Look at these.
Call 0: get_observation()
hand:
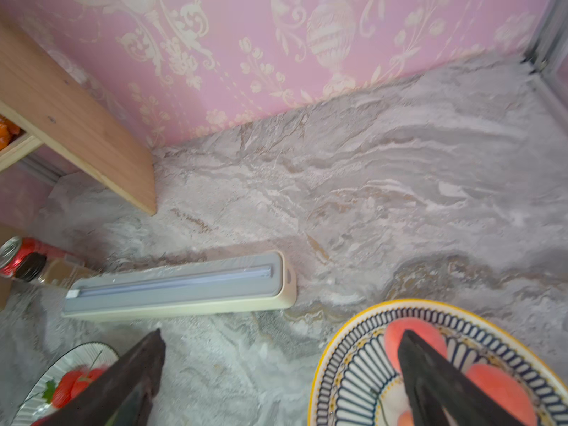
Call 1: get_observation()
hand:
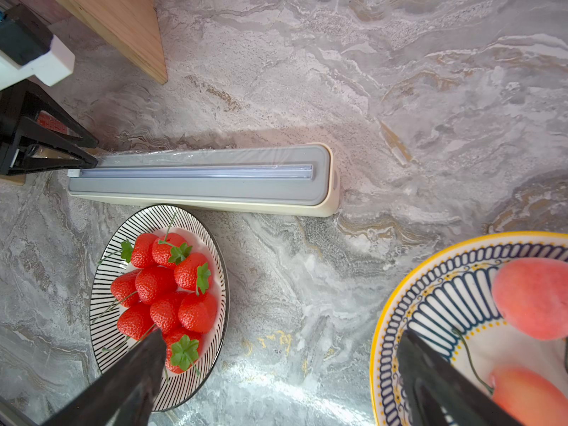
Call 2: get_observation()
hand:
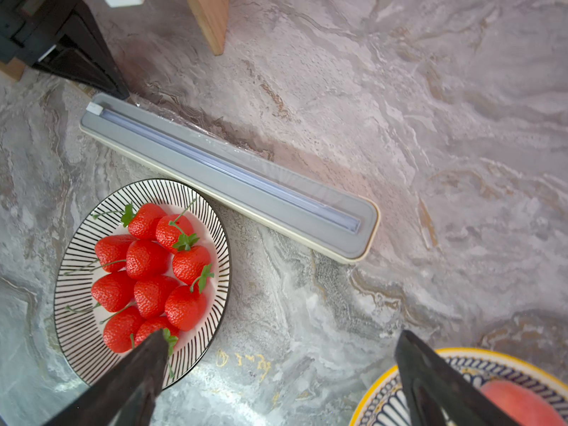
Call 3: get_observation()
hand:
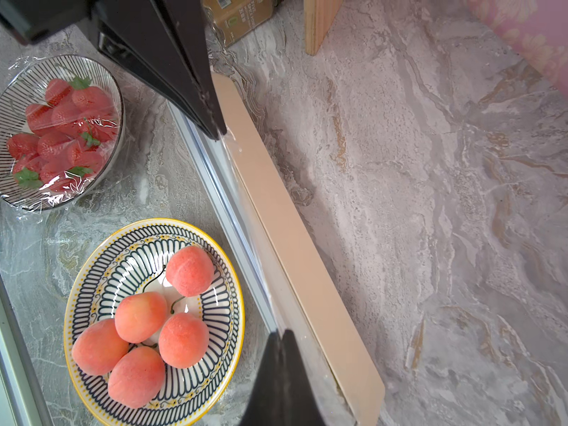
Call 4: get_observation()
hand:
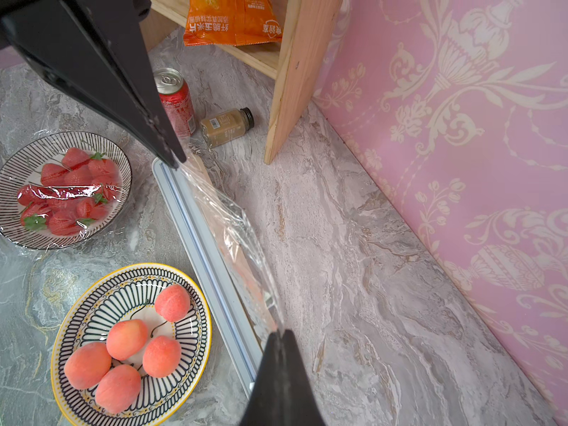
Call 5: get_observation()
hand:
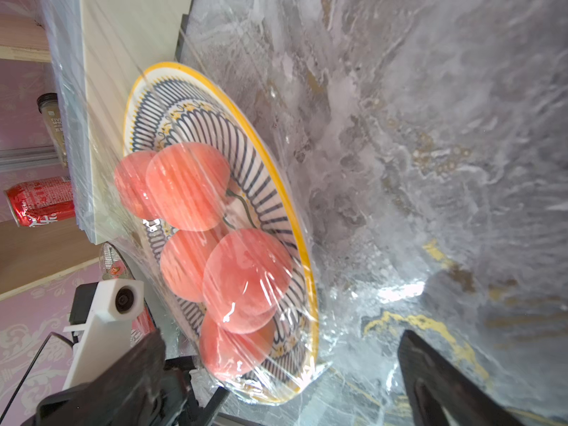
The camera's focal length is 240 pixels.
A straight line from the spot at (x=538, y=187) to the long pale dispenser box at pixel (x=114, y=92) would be 0.219 metres long.
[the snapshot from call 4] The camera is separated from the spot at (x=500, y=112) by 0.317 metres.
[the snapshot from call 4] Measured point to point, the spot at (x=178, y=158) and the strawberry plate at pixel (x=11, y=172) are 0.456 metres apart.
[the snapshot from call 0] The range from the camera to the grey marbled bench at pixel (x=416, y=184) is 0.339 metres.
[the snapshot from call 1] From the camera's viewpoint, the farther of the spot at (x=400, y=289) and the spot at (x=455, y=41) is the spot at (x=455, y=41).
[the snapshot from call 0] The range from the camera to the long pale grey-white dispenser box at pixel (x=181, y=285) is 0.305 metres.
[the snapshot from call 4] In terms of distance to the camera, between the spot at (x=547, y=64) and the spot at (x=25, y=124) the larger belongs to the spot at (x=25, y=124).
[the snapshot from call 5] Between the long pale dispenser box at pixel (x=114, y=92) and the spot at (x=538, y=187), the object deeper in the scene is the long pale dispenser box at pixel (x=114, y=92).
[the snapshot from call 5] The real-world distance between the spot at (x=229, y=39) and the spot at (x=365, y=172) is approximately 0.105 metres.
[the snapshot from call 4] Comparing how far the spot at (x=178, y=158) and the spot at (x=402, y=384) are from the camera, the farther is the spot at (x=402, y=384).
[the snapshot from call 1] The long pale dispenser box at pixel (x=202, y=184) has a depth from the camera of 0.236 metres.
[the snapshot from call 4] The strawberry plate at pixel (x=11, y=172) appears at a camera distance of 0.378 metres.
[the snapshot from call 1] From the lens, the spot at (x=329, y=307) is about 0.237 metres away.
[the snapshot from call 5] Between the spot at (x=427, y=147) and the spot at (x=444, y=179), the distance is 0.012 metres.
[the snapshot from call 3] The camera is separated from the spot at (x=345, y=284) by 0.276 metres.
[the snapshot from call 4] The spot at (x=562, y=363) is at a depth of 0.402 metres.
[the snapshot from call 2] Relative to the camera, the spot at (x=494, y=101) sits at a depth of 0.272 metres.
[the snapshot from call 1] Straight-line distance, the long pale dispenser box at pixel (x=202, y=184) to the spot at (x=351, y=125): 0.167 metres.
